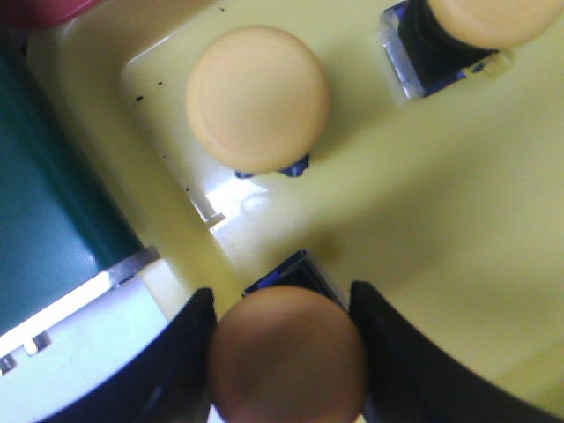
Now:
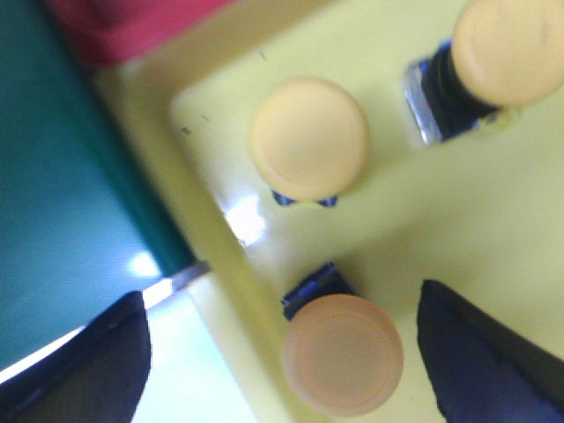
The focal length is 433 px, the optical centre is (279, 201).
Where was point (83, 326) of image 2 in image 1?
[13, 327]
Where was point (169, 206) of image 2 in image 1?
[107, 186]
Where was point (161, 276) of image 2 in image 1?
[97, 268]
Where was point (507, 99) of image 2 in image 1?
[492, 39]
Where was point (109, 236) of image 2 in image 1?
[34, 225]
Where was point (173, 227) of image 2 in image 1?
[110, 211]
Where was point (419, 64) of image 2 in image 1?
[396, 9]
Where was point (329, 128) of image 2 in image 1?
[278, 85]
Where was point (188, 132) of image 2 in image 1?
[141, 101]
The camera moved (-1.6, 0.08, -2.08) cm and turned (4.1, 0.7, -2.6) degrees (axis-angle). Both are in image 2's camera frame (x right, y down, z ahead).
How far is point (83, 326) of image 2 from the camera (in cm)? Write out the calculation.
Match in image 1: (13, 327)
Lens distortion: small
Without the rotation = (13, 327) rotated by (-4.1, -0.7, 2.6) degrees = (-7, 350)
Parallax in x = -7 − 83 = -90 px
Pixels from centre = -7 − 279 = -286 px
Depth = (focal length × move right − pixels from centre × move ahead) ÷ parallax = (433 × (-1.6) − (-286) × (-2.08)) ÷ (-90) = (-692.8 − 594.88) ÷ (-90) = -1287.68 ÷ (-90) = 14.3 cm
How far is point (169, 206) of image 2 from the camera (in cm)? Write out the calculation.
Match in image 1: (107, 186)
Lens distortion: small
Without the rotation = (107, 186) rotated by (-4.1, -0.7, 2.6) degrees = (101, 209)
Parallax in x = 101 − 169 = -68 px
Pixels from centre = 101 − 279 = -178 px
Depth = (focal length × move right − pixels from centre × move ahead) ÷ parallax = (433 × (-1.6) − (-178) × (-2.08)) ÷ (-68) = (-692.8 − 370.24) ÷ (-68) = -1063.04 ÷ (-68) = 15.6 cm
